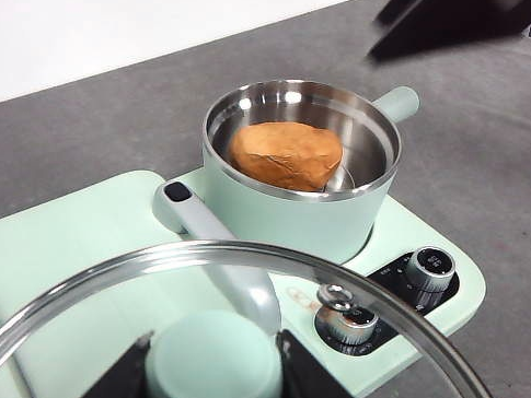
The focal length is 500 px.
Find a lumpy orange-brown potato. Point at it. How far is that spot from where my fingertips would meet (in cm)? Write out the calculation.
Where the fingertips would meet: pixel (218, 350), depth ≈ 12.3 cm
Lumpy orange-brown potato: pixel (285, 154), depth ≈ 38.8 cm
Ahead = object depth - fingertip depth = 38.8 - 12.3 = 26.5 cm
Right of the fingertips ≈ 5.4 cm
Down from the fingertips ≈ -8.9 cm
Straight-line distance = √(ahead² + right² + down²) = √(26.5² + 5.4² + (-8.9)²) = 28.5 cm
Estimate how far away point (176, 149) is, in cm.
60.8
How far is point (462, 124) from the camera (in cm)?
65.7
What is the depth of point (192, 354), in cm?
10.5
